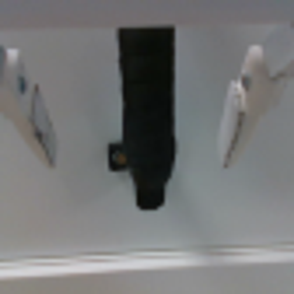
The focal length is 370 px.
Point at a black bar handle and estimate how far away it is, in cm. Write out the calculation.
Pixel: (148, 110)
Edge pixels: (124, 119), (173, 119)
Apparent span = 173 - 124 = 49 px
True span ≈ 2.6 cm
Distance from the camera = focal length * true span / apparent span = 370 * 2.6 / 49 = 19.6 cm
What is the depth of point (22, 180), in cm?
28.7
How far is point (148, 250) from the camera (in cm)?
32.1
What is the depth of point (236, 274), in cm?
32.1
